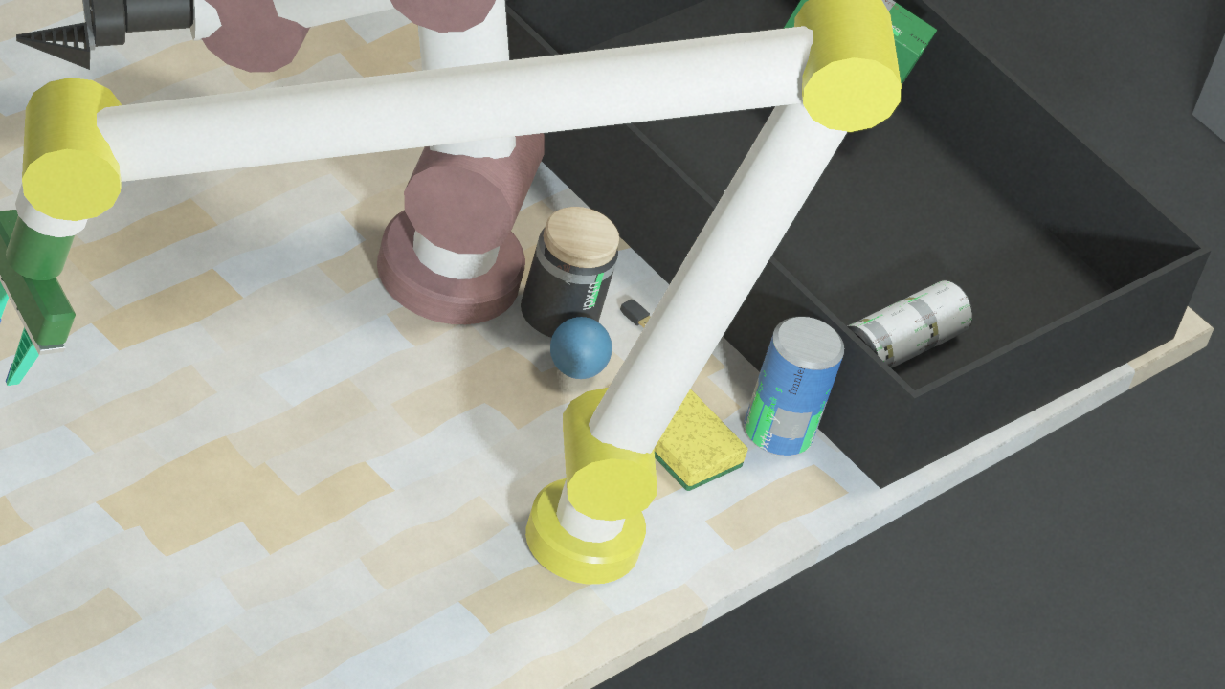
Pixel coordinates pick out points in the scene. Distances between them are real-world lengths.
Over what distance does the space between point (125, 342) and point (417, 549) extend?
338mm

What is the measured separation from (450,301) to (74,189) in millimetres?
602

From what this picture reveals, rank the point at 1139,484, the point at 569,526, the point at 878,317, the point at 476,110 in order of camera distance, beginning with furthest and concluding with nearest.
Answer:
the point at 1139,484
the point at 878,317
the point at 569,526
the point at 476,110

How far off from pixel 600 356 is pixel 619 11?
1.616ft

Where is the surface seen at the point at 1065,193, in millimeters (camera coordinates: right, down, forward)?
(440, -146, 4322)

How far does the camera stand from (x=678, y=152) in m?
4.323

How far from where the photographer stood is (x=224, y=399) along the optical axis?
12.996 ft

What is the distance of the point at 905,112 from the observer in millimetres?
4439

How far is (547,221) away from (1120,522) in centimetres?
119.4

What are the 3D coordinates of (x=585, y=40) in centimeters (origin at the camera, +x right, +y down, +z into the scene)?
(-2.7, -30.0, 439.2)

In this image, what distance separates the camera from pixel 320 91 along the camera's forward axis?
3.538 meters

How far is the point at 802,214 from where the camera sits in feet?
14.098

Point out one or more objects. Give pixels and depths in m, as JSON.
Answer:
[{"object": "can", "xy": [916, 322], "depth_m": 4.148}, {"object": "plug", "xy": [635, 313], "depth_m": 4.140}]

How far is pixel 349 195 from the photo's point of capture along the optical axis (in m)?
4.184

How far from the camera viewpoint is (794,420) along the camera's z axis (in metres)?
4.023

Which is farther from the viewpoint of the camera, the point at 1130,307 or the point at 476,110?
the point at 1130,307

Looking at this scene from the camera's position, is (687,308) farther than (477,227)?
No

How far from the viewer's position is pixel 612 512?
12.601ft
